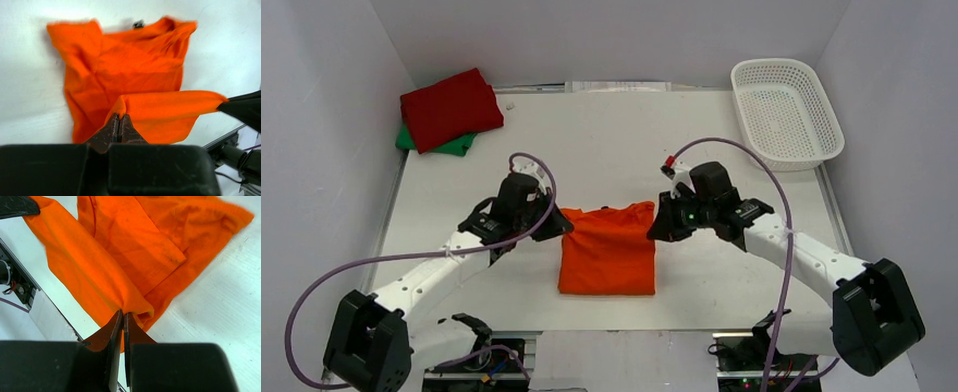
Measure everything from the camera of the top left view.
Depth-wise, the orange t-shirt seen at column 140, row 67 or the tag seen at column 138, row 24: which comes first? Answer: the tag
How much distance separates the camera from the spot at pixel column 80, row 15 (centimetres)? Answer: 19.7 cm
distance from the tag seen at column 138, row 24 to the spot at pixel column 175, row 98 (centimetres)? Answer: 11.2 cm
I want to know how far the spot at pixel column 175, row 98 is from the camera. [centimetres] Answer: 20.3 cm
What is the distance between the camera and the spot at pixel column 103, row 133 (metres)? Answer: 0.096 m
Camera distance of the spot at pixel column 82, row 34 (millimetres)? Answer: 175 mm
